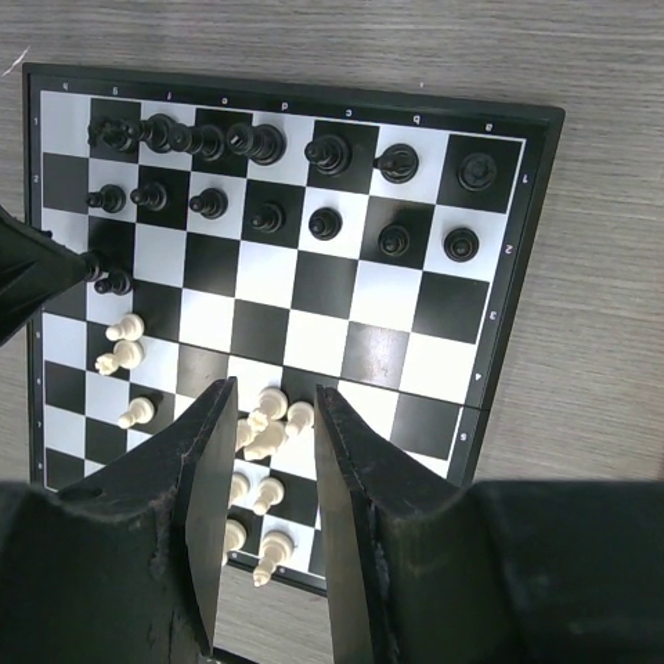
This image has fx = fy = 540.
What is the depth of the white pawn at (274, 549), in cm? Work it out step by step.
Real span ~ 2.8 cm
Edge pixels: (253, 572), (287, 536)
Span in the image = sqrt((287 - 253)**2 + (572 - 536)**2) = 50 px
Distance = focal length * real span / span in the image = 540 * 2.8 / 50 = 30.2 cm
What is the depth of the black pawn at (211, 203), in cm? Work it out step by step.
Real span ~ 1.8 cm
Edge pixels: (195, 212), (226, 196)
Span in the image = sqrt((226 - 195)**2 + (212 - 196)**2) = 35 px
Distance = focal length * real span / span in the image = 540 * 1.8 / 35 = 27.8 cm
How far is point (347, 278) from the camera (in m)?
0.273
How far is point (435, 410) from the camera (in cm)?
27.7
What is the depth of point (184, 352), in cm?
31.2
